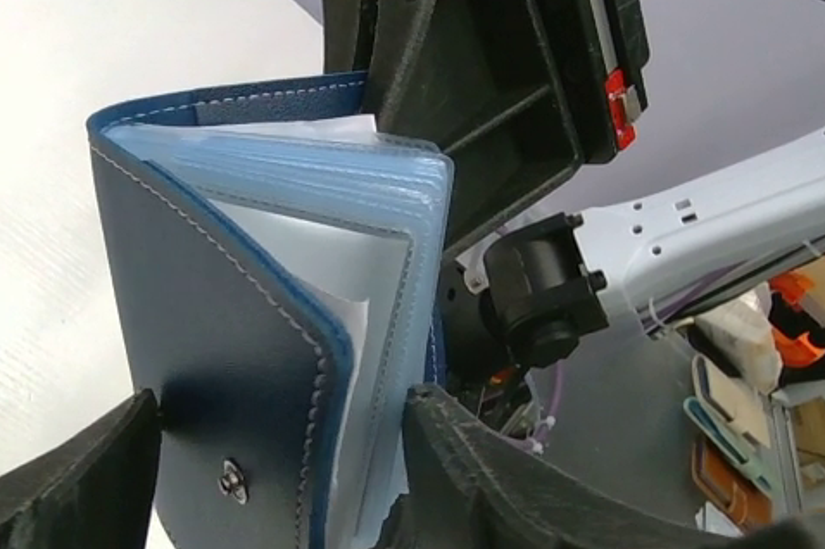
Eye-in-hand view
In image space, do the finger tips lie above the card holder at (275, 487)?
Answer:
yes
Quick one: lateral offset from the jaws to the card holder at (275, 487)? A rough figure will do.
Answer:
1 mm left
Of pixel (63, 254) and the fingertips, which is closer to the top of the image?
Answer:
pixel (63, 254)
